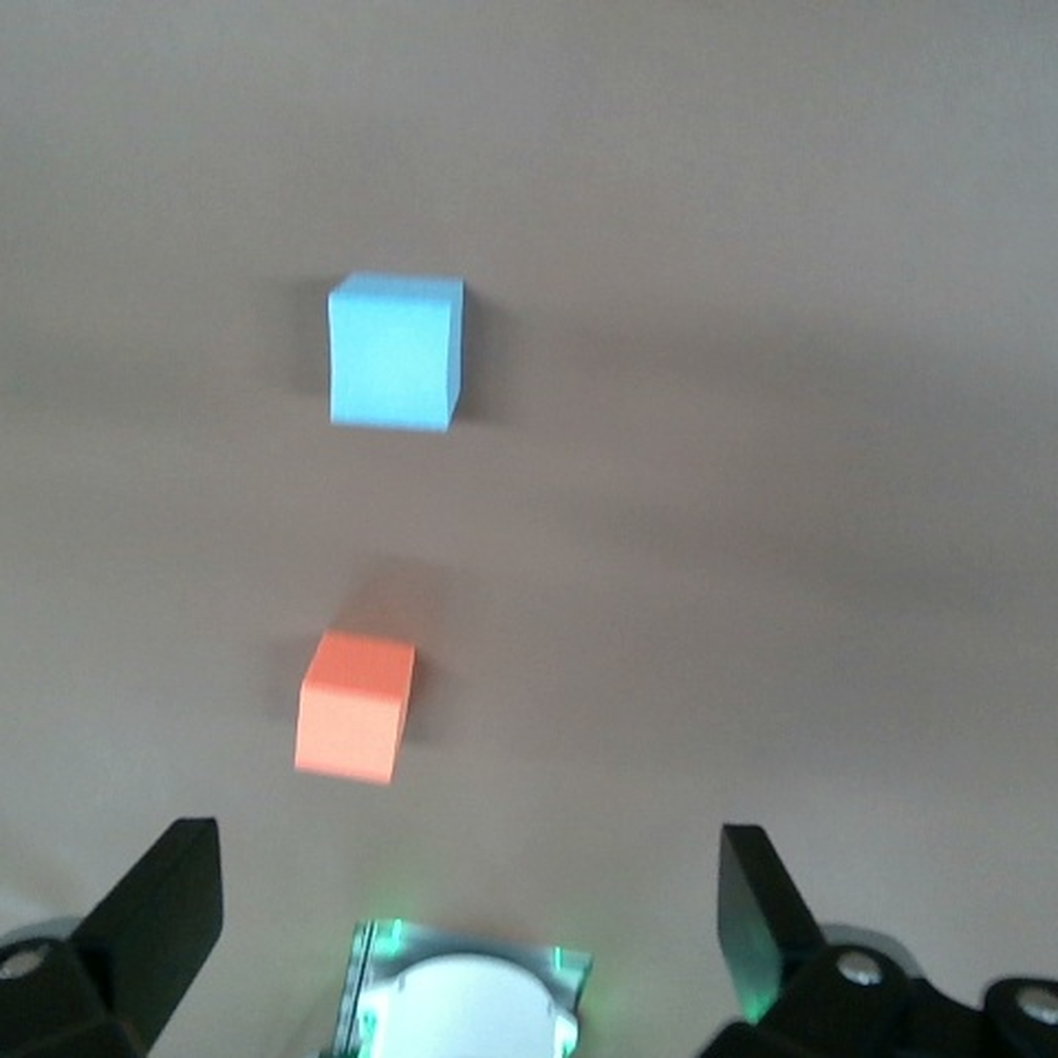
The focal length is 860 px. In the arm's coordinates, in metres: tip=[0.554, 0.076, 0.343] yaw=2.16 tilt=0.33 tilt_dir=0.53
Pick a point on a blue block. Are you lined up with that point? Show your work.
Blue block: at (393, 325)
Spot straight below the gripper: (520, 374)
Error right in the picture ≈ -0.058 m
Error up in the picture ≈ 0.040 m
Picture right, in the arm's axes = (cos(yaw), sin(yaw)) = (cos(2.16), sin(2.16)) = (-0.556, 0.831)
Picture up, in the arm's axes = (-sin(yaw), cos(yaw)) = (-0.831, -0.556)
Move = error right * picture right + error up * picture up = -0.058 * (-0.556, 0.831) + 0.040 * (-0.831, -0.556) = (-0.001, -0.070) m
Goal = tip + move = (0.554, 0.076) + (-0.001, -0.070) = (0.553, 0.006) m
Distance to move = sqrt((-0.001)^2 + (-0.070)^2) = 0.070 m
Lined up (within 0.02 m)? 0.070 >= 0.02, so no
